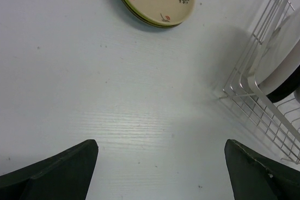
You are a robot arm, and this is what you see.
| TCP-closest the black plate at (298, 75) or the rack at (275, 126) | the black plate |
